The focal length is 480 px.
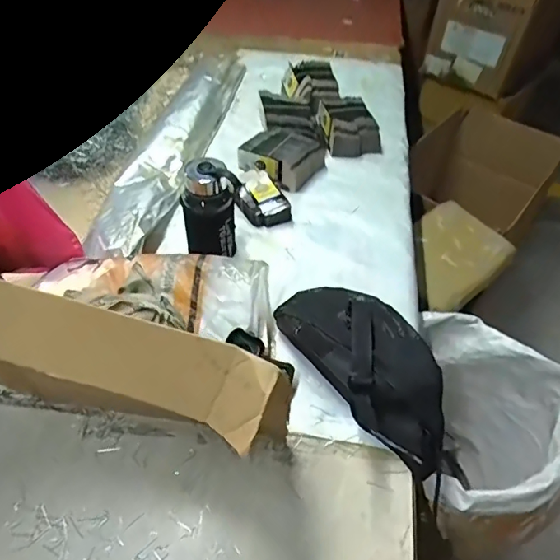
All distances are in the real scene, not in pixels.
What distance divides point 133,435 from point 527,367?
2.162ft

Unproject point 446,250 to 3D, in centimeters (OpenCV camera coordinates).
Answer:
(40.4, -7.1, 115.9)

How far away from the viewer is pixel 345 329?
0.640 metres

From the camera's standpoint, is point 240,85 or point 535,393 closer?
point 535,393

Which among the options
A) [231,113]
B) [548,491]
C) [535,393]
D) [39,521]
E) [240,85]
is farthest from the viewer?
[240,85]

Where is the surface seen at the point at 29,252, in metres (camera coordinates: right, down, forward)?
(-0.340, -0.037, 0.649)

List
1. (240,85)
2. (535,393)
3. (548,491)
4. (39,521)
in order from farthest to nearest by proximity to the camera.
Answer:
(240,85) > (535,393) > (548,491) > (39,521)

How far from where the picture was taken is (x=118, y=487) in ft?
1.924

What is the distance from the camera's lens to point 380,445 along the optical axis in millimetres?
611

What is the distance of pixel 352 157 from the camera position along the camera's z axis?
3.399ft

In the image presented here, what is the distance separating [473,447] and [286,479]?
27.44 inches

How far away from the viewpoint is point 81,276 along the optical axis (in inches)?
26.07

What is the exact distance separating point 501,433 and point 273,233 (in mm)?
648

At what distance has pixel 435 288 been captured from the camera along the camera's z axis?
114.8cm

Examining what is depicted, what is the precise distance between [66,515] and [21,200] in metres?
0.394

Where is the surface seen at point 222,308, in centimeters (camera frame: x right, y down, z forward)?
(-7.9, 3.9, 65.9)

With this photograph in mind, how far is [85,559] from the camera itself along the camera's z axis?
1.753 ft

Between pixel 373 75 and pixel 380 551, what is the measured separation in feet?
3.490

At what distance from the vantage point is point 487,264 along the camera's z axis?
44.64 inches

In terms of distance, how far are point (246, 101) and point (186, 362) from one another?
0.959 metres

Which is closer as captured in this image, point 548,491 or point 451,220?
point 548,491

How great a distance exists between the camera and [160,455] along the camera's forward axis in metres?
0.612

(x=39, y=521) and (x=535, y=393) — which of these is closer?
(x=39, y=521)
